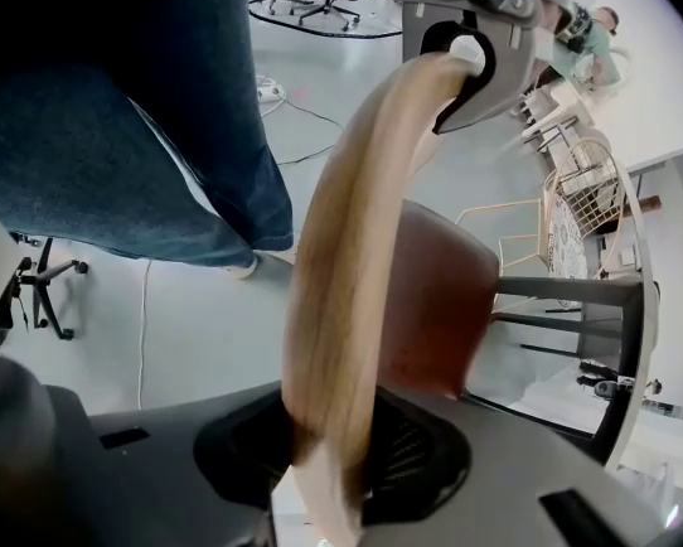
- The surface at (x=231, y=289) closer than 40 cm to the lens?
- nope
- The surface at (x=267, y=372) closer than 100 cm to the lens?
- yep
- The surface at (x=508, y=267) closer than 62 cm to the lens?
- nope
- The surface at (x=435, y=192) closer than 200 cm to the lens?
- yep
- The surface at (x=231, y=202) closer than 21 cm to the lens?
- nope
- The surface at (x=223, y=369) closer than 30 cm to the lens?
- nope
